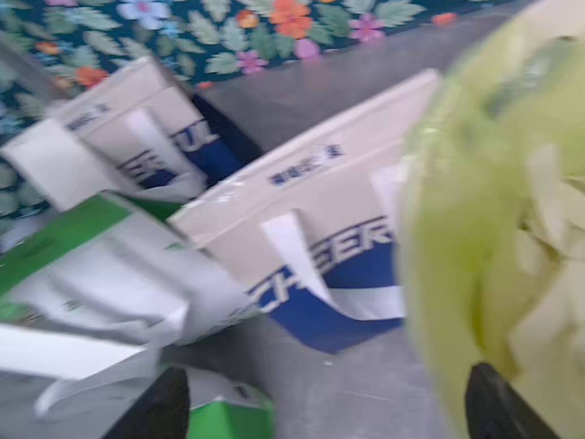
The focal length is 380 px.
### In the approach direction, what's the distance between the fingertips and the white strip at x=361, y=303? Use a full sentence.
Projected onto the approach axis, the distance from the fingertips to the white strip at x=361, y=303 comes to 187 mm.

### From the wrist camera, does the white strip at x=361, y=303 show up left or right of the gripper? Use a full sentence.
To line up with the white strip at x=361, y=303, the gripper must shift right.

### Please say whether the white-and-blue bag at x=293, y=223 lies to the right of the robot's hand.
no

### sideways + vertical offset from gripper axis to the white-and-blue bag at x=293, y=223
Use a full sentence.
The sideways and vertical offset from the gripper's axis to the white-and-blue bag at x=293, y=223 is 18 mm to the left and 65 mm down.

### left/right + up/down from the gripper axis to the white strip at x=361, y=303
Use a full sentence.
In the gripper's frame, pointing the fingers straight at the white strip at x=361, y=303 calls for a shift of 37 mm to the right and 159 mm down.

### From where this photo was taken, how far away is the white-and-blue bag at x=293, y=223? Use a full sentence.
From the lens, the white-and-blue bag at x=293, y=223 is about 270 mm away.

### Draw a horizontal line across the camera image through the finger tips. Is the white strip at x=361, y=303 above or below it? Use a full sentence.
The white strip at x=361, y=303 appears above the finger tips in the camera image.

